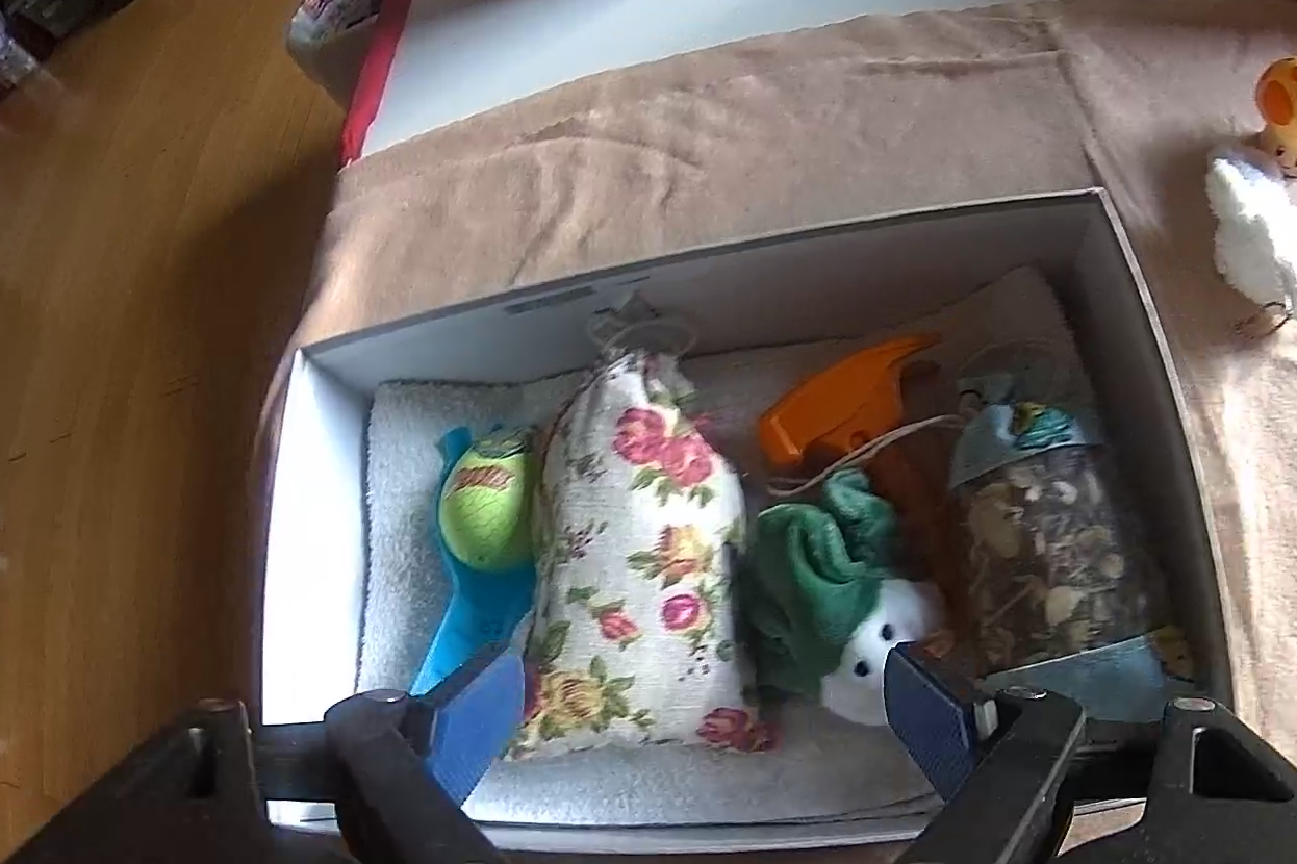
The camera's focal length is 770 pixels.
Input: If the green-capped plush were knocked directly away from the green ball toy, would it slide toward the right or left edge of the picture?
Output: right
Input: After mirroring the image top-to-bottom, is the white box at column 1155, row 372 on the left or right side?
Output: right
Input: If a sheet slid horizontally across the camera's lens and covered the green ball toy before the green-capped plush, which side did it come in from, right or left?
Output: left
